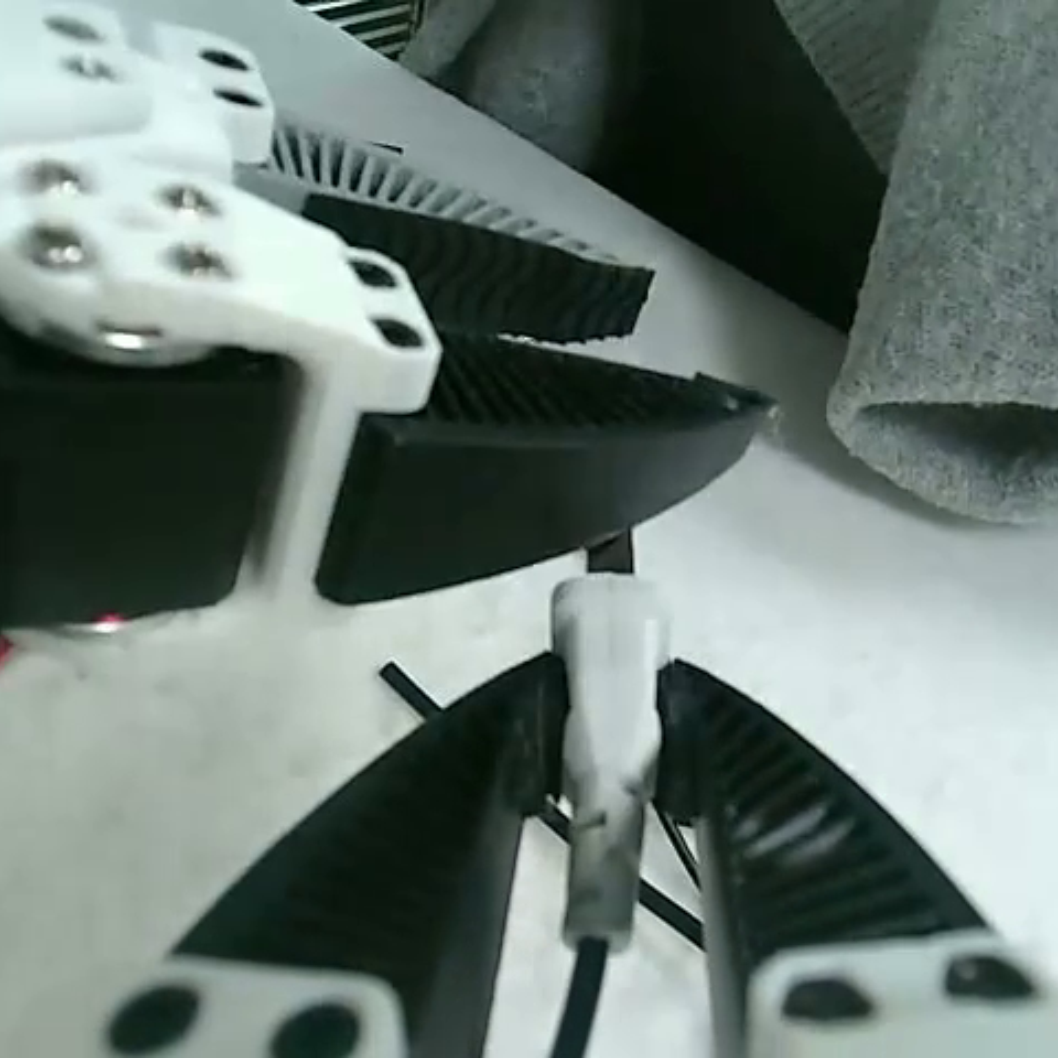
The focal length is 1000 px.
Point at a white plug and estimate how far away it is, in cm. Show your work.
Position in the image: (605, 699)
Opposite edges: (610, 574), (610, 942)
Size in the image = 942 - 574 = 368 px
Physical size ≈ 4.4 cm
Distance from the camera = focal length * physical size / size in the image = 1000 * 4.4 / 368 = 12.0 cm
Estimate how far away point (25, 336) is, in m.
0.080
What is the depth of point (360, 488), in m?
0.098
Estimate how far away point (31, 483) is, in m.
0.083
